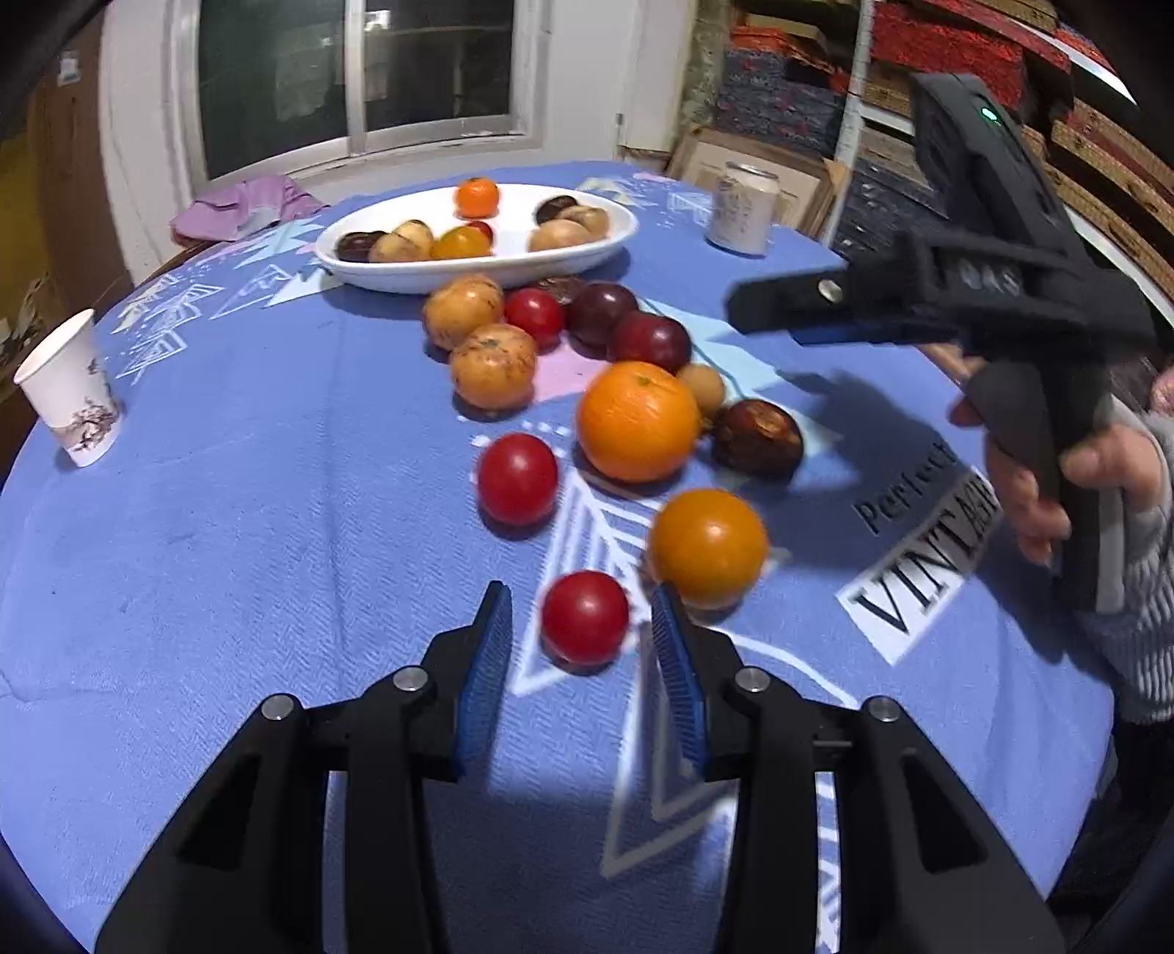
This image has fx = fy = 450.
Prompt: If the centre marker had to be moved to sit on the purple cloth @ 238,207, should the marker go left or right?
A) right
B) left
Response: B

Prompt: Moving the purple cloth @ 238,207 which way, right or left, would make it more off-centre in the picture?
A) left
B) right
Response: A

